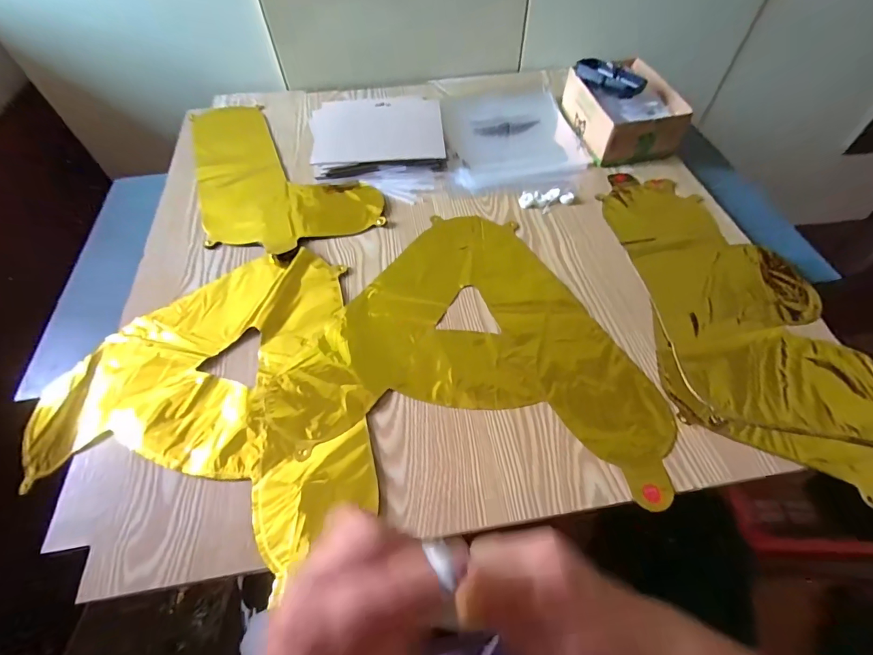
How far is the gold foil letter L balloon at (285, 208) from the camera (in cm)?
64.2
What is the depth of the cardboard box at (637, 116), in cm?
66.2
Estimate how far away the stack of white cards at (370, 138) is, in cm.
64.0
